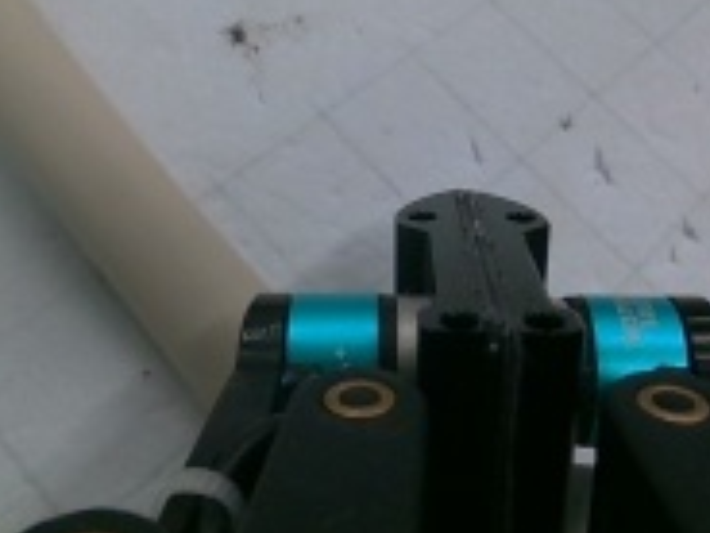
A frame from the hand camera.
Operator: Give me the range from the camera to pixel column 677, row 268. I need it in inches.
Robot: 4.9
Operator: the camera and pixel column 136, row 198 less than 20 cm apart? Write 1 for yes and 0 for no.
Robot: 1
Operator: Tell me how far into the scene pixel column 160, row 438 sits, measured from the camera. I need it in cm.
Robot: 9.8
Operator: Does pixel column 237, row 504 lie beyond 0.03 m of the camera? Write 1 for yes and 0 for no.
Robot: 1
